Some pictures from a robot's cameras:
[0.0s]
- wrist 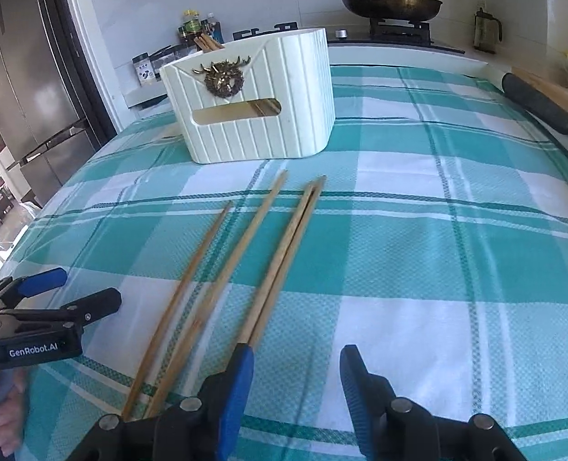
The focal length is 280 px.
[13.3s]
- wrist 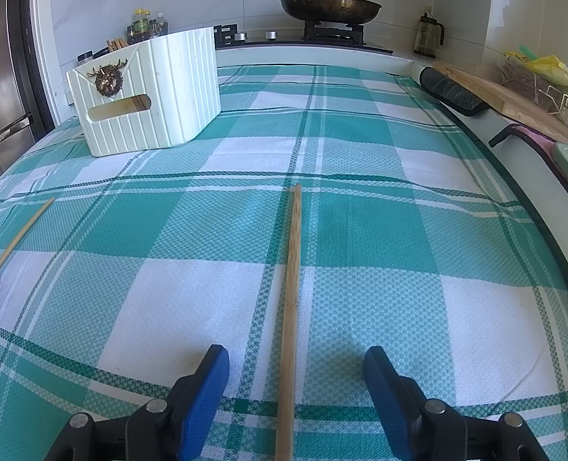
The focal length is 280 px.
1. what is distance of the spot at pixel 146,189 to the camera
8.7 inches
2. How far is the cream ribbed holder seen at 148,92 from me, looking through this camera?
9.3 inches
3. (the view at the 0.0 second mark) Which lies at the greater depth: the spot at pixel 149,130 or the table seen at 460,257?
the spot at pixel 149,130
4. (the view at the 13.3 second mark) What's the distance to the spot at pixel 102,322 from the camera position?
5.0 inches
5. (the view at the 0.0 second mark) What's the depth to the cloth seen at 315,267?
6.9 inches
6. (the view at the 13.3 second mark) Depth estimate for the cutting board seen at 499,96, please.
9.2 inches
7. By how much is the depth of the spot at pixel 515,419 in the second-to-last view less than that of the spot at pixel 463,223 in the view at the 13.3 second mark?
3.9 inches
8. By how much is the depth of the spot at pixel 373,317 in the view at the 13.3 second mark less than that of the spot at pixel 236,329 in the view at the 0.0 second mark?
0.8 inches
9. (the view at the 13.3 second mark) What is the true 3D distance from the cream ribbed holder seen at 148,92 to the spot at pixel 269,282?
9.1 inches
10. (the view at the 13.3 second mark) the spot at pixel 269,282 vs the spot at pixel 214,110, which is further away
the spot at pixel 214,110
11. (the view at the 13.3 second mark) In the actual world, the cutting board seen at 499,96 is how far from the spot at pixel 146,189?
15.3 inches
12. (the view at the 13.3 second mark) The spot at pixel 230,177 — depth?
8.8 inches
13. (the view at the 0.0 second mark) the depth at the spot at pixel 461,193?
8.0 inches
